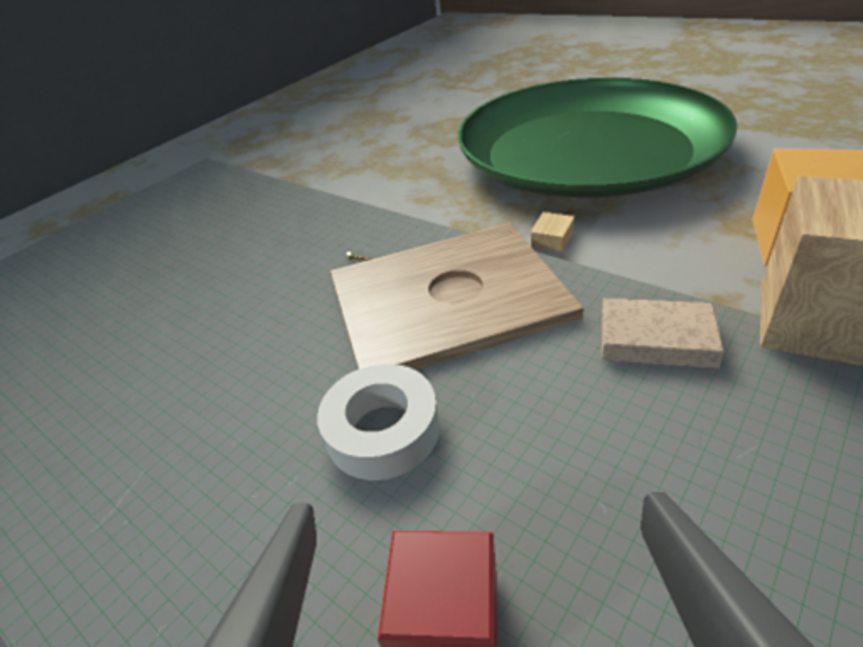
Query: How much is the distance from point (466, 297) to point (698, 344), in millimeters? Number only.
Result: 139
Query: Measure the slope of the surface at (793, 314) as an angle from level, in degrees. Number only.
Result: 90
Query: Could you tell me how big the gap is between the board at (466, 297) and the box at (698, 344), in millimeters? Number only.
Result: 11
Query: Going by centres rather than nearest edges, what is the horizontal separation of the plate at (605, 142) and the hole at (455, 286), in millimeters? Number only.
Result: 231
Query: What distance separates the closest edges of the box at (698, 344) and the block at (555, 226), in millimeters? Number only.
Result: 72
